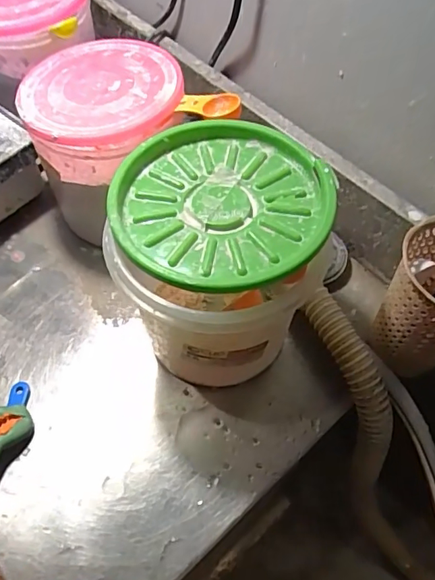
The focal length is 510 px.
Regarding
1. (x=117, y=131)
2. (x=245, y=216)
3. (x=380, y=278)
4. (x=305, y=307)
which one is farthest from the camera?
(x=380, y=278)

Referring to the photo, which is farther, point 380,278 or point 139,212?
point 380,278

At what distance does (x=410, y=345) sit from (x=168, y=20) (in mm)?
465

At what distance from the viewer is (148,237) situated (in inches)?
15.25

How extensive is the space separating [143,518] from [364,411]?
8.81 inches

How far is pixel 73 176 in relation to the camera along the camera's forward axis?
1.597 ft

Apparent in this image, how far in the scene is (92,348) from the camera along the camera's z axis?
0.523 metres

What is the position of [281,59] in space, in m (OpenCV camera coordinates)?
(0.067, -0.244, 0.550)

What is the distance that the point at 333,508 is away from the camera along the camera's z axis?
771 millimetres

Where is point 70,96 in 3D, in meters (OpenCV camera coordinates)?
(-0.138, -0.181, 0.480)

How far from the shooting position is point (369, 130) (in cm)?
51.8

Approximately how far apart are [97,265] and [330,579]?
0.514 metres

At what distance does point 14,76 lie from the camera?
56.9 centimetres

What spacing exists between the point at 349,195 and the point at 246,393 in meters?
0.228

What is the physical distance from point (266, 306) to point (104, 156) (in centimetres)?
20.8

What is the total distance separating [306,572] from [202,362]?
41.6 centimetres

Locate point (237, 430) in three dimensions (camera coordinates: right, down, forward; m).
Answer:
(0.019, 0.134, 0.485)

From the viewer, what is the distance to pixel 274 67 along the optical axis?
21.65 inches

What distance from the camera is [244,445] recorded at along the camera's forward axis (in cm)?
47.7

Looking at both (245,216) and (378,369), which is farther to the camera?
(378,369)

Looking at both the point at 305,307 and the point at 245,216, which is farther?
the point at 305,307

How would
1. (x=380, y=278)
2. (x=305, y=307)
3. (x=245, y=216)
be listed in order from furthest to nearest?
(x=380, y=278) > (x=305, y=307) > (x=245, y=216)

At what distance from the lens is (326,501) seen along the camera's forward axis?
775 millimetres
